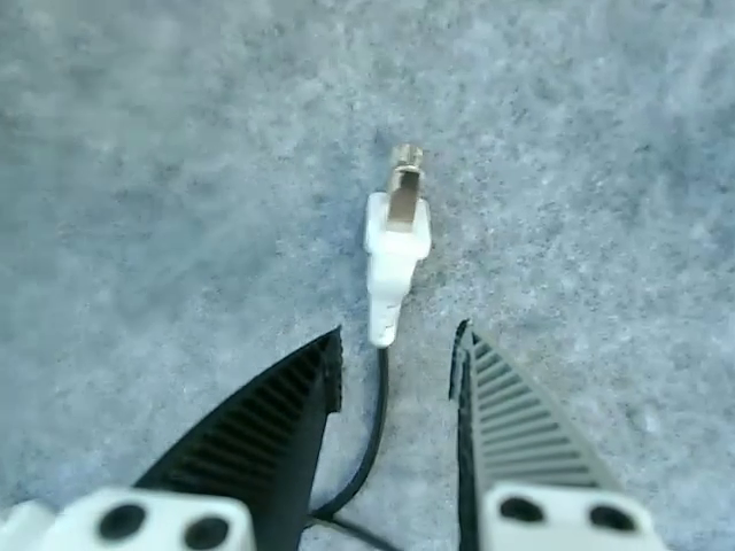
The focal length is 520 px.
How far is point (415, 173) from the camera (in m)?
0.128
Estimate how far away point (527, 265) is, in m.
0.144
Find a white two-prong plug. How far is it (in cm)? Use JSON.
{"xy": [396, 247], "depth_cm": 13.1}
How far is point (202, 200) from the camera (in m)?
0.138
